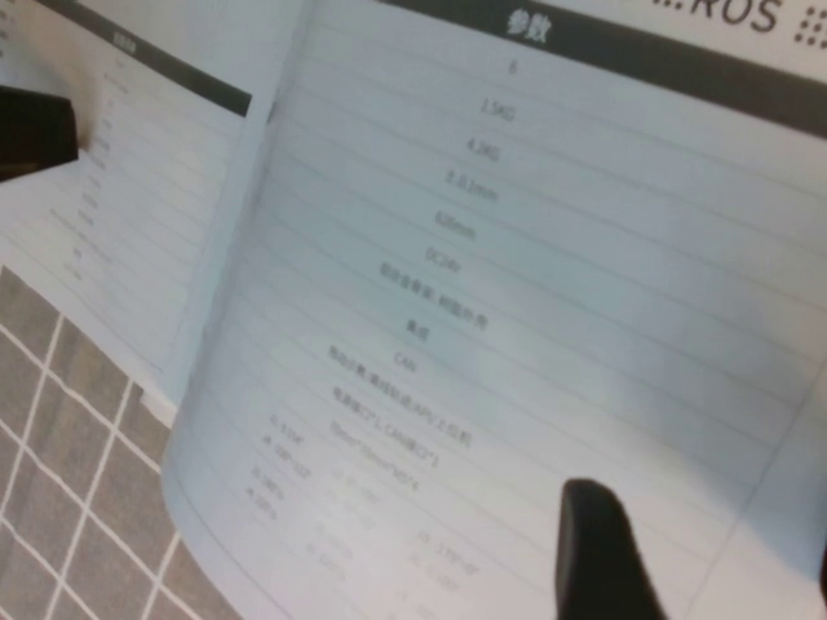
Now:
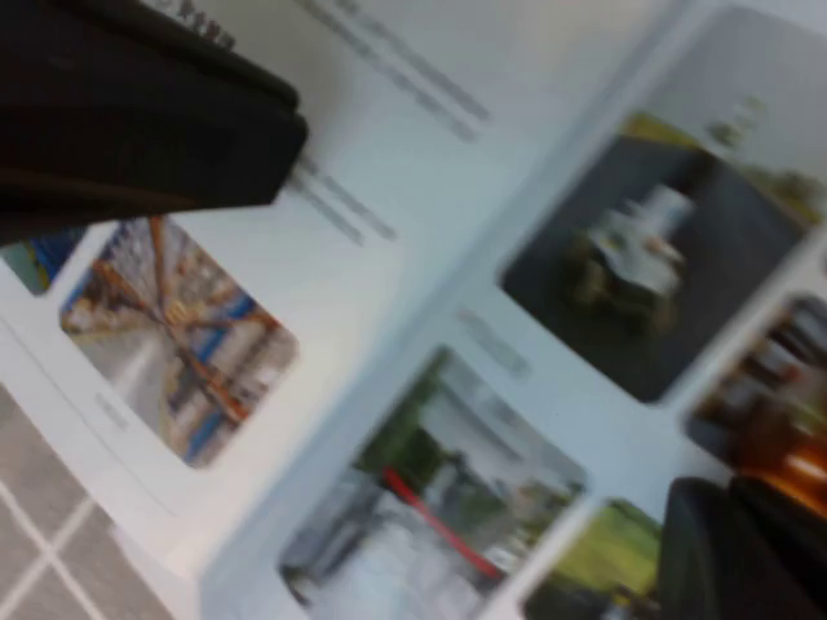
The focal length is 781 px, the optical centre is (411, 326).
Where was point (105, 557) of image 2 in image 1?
[138, 418]
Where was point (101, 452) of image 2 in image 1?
[118, 349]
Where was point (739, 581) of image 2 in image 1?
on the gripper
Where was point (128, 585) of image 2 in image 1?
[154, 432]
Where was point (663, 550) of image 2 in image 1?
on the gripper
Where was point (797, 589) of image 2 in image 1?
on the gripper
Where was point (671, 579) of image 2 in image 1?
on the gripper
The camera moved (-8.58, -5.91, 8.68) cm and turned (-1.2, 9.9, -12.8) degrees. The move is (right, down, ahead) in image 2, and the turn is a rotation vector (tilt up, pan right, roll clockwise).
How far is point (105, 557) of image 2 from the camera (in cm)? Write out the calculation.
In image 1: (138, 418)
Lens distortion: small
Corrected for the turn = (138, 418) rotated by (1.2, -9.9, 12.8) degrees = (-37, 325)
Shift in y = 325 - 557 = -232 px
Pixels from centre = 325 - 326 = -1 px
Depth = (focal length * move down - pixels from centre * move ahead) / shift = (781 * (-5.91) - (-1) * 8.68) / (-232) = (-4615.71 - (-8.68)) / (-232) = -4607.03 / (-232) = 19.9 cm
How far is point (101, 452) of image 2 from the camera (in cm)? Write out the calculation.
In image 1: (118, 349)
Lens distortion: small
Corrected for the turn = (118, 349) rotated by (1.2, -9.9, 12.8) degrees = (-43, 247)
Shift in y = 247 - 452 = -205 px
Pixels from centre = 247 - 326 = -79 px
Depth = (focal length * move down - pixels from centre * move ahead) / shift = (781 * (-5.91) - (-79) * 8.68) / (-205) = (-4615.71 - (-685.72)) / (-205) = -3929.99 / (-205) = 19.2 cm
